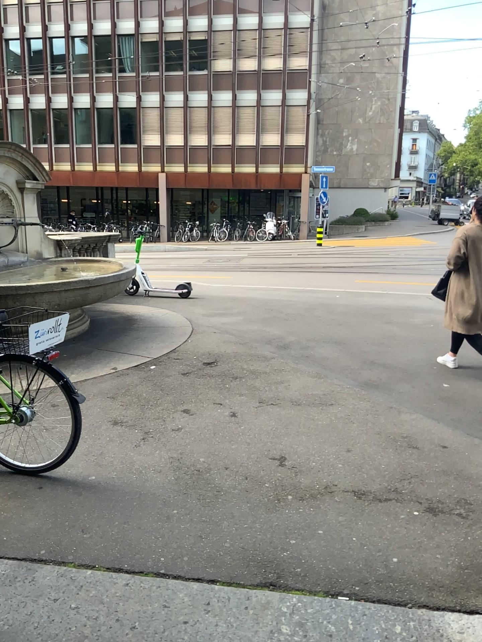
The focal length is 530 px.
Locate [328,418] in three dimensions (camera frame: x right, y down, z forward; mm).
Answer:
(663, 783, 3971)

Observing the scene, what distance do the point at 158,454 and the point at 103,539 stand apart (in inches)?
35.6

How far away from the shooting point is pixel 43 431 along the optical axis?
3557 mm

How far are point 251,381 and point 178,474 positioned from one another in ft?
5.91

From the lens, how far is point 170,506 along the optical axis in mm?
2732

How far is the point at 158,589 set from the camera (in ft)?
6.98

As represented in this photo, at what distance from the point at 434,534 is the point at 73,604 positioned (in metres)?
1.65

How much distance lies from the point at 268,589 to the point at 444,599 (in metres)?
0.69

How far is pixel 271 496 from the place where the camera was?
112 inches

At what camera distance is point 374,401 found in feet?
14.2

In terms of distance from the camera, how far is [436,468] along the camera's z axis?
3195 millimetres

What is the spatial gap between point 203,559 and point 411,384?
295cm

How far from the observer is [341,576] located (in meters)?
2.22

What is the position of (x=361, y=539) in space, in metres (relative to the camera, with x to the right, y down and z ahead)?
(0.57, 1.06, 2.49)

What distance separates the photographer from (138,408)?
407cm

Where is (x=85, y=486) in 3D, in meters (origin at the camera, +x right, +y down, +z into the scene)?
(-0.85, 0.95, 2.91)

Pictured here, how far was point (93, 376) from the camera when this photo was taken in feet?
15.7
